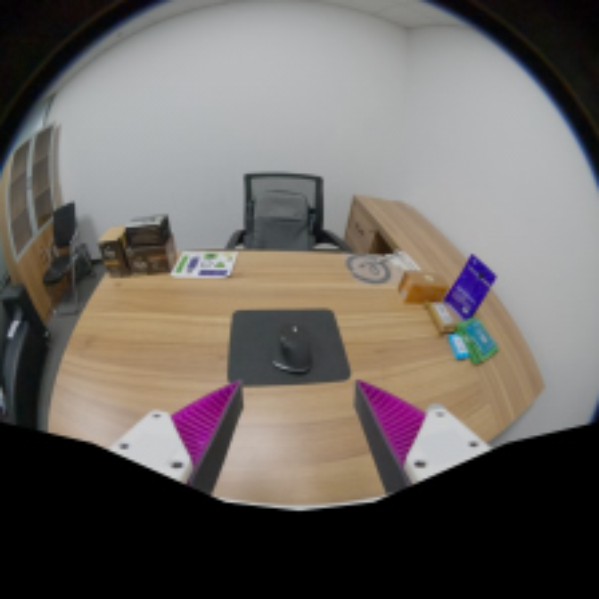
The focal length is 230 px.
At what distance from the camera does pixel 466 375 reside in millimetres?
483

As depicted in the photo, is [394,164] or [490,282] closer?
[490,282]

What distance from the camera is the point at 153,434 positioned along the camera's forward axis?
2.96 inches

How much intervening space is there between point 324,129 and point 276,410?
1762mm

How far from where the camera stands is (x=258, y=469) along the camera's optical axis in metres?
0.310

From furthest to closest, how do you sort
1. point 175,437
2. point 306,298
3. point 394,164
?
point 394,164 > point 306,298 > point 175,437

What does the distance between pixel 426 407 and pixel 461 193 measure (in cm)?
119.1

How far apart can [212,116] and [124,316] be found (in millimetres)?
1524

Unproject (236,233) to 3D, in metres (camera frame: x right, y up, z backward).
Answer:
(-0.321, 0.328, -1.132)

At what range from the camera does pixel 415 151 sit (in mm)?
1316

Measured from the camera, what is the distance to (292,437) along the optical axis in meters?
0.365

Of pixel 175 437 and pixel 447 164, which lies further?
pixel 447 164

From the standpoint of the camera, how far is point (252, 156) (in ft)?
4.823

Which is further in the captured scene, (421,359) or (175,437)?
(421,359)

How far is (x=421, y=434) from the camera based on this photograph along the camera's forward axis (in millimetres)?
81

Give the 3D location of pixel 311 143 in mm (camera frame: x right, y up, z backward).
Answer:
(86, 1146, -1449)

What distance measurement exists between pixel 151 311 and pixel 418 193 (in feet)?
5.619

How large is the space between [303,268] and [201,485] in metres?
0.696

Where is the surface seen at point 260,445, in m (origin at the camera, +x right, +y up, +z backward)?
(-0.068, -0.255, -0.345)

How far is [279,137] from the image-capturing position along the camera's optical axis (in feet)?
4.582

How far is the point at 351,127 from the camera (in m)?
1.369

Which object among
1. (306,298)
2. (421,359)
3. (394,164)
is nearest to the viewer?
(421,359)

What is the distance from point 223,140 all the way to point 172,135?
1.391 feet
